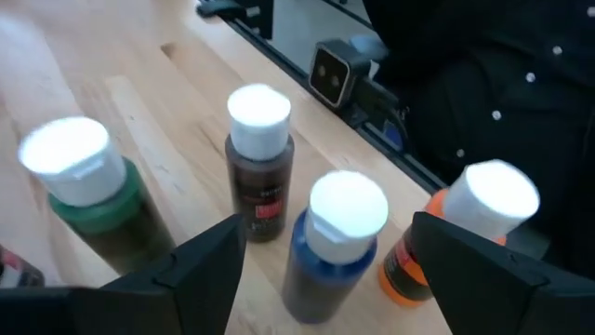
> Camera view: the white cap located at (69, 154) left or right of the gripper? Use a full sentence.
For alignment with the white cap located at (69, 154), the direction of travel is left.
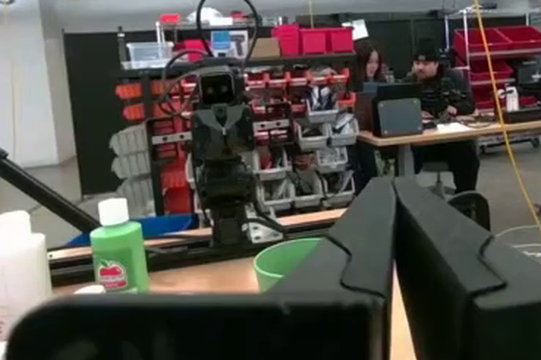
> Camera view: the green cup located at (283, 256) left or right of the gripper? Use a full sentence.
For alignment with the green cup located at (283, 256), the direction of travel is left.
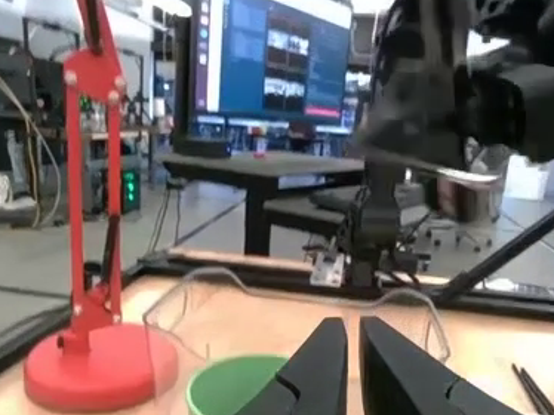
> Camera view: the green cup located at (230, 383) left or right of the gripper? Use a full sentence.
For alignment with the green cup located at (230, 383), the direction of travel is left.
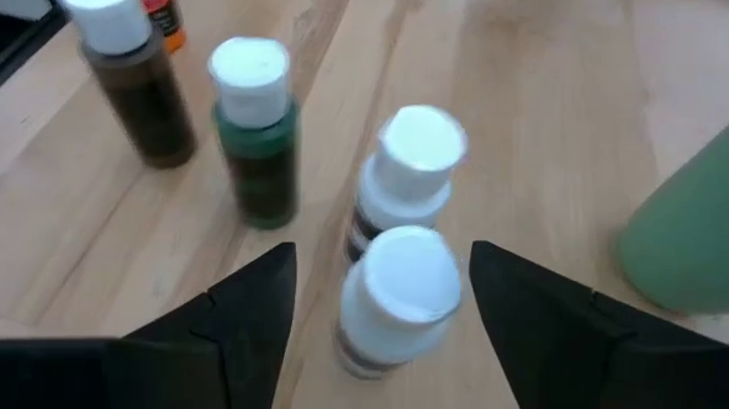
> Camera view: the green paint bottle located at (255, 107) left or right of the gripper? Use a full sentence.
For alignment with the green paint bottle located at (255, 107), the direction of travel is left.
